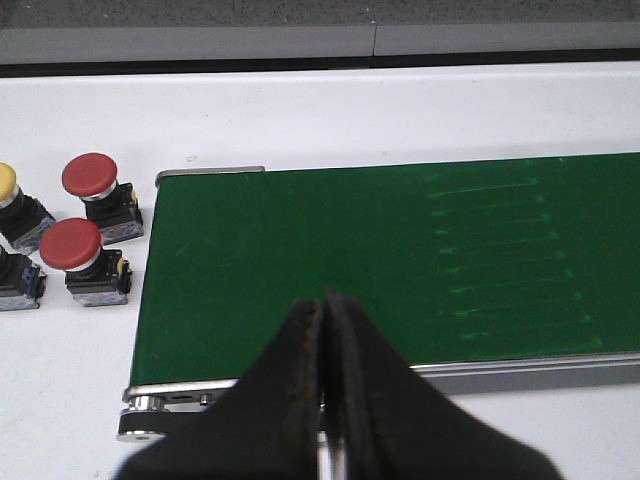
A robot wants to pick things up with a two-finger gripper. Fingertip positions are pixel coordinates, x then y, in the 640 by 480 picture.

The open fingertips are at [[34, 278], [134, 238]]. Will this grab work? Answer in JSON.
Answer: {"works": true}

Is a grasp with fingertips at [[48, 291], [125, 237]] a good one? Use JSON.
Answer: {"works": true}

